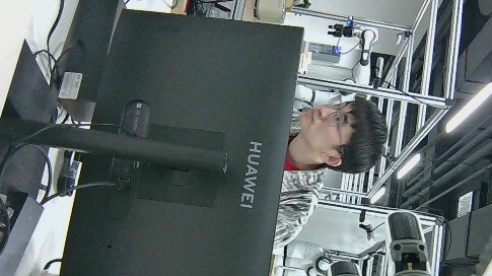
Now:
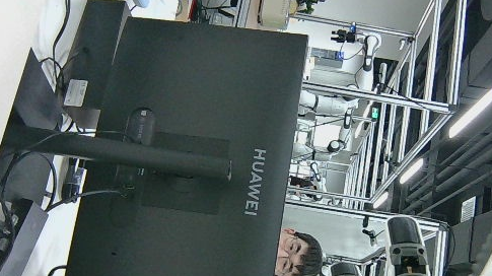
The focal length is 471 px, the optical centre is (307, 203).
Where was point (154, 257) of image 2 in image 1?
[150, 249]
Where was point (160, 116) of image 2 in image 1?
[155, 108]
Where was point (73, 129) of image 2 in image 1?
[68, 121]
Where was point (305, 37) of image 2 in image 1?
[300, 29]
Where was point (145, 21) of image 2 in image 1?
[140, 14]
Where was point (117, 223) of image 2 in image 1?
[112, 216]
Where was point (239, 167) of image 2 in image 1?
[235, 160]
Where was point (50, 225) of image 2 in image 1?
[45, 218]
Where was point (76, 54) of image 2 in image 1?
[71, 46]
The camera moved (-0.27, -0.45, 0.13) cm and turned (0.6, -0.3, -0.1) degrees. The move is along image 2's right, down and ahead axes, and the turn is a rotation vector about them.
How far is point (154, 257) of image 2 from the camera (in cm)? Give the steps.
In image 1: (150, 249)
Lens distortion: small
Without the rotation = (150, 249) rotated by (-0.6, 0.3, 0.1) degrees = (152, 254)
Shift in y = 254 − 257 = -3 px, too small to triangulate
Depth by eye ≈ 71.1 cm
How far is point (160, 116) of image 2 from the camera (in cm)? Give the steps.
In image 1: (155, 108)
Lens distortion: small
Without the rotation = (155, 108) rotated by (-0.6, 0.3, 0.1) degrees = (158, 113)
Shift in y = 113 − 116 = -3 px, too small to triangulate
Depth by eye ≈ 75.5 cm
